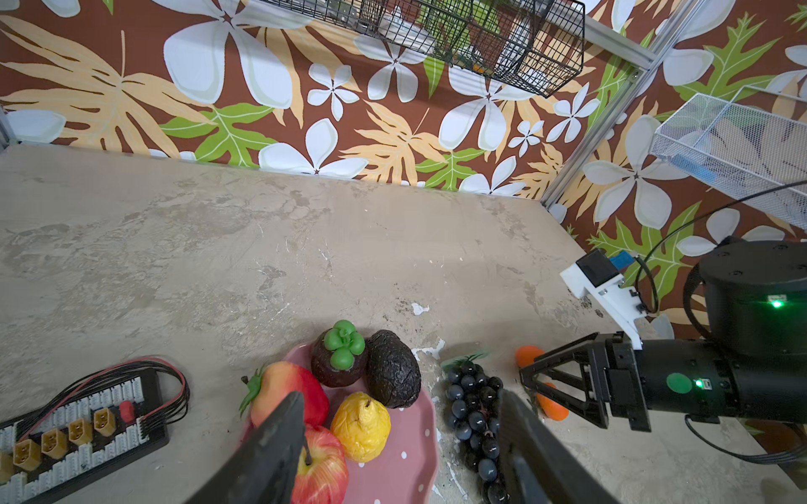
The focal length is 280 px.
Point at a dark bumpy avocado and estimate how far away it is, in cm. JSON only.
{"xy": [393, 371], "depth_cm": 29.5}
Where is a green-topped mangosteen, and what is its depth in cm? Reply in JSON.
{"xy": [337, 350], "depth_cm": 28.7}
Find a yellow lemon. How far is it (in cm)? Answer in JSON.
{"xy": [359, 427], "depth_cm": 25.5}
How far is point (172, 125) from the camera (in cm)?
49.8
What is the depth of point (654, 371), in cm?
24.2
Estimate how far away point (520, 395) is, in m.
0.397
